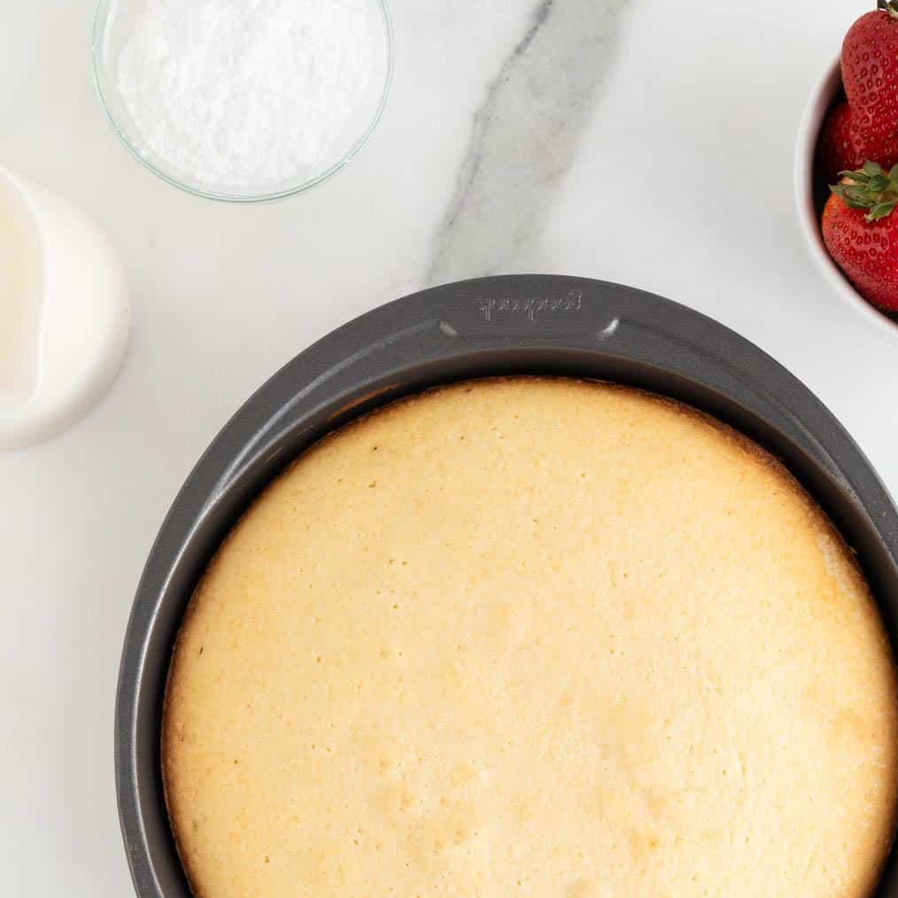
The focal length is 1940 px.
Any idea how far the baked round cake at (532, 742) is from the red strawberry at (885, 236) (millimetres)?
=> 180
